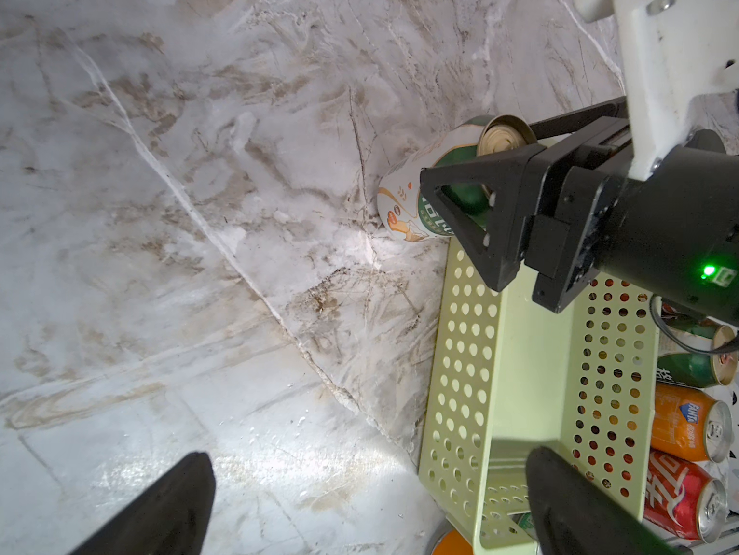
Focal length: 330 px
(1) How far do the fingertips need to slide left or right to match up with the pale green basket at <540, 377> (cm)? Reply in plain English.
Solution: The lateral move that lines the hand up with the pale green basket at <540, 377> is 18.8 cm right.
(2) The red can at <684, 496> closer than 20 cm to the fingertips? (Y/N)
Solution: N
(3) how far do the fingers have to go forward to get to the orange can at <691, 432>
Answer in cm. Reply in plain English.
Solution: The axial distance from the jaws to the orange can at <691, 432> is 14.3 cm.
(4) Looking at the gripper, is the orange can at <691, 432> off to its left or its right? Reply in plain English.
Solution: For alignment with the orange can at <691, 432>, the direction of travel is right.
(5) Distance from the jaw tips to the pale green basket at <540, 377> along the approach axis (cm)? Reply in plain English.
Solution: Counting only the direction the gripper points, the pale green basket at <540, 377> is ahead of the jaw tips by 21.3 cm.
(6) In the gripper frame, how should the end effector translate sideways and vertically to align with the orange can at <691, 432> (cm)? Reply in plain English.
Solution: The alignment correction needed for the orange can at <691, 432> in the gripper frame is 29.3 cm right and 15.8 cm down.
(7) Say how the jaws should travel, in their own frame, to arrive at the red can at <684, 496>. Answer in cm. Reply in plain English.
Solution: Measured from the fingertips in the tool frame, the red can at <684, 496> lies 28.5 cm right, 20.4 cm down and 11.7 cm forward.
